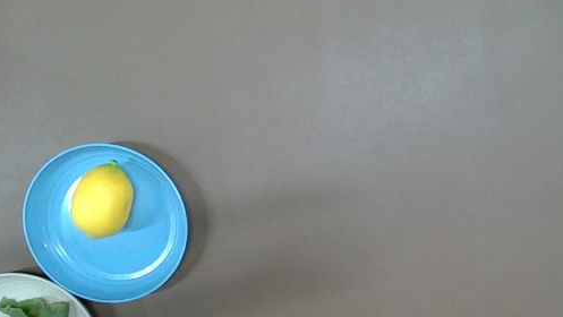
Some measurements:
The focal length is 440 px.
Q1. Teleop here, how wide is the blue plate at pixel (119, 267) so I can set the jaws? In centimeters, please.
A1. About 19.7 cm across.

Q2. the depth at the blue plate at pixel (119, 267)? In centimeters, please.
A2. Looks like 55.8 cm.

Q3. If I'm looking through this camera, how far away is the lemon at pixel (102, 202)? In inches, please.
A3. The depth is 19.2 in.

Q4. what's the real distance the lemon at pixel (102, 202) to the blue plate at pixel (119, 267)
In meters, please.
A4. 0.109 m

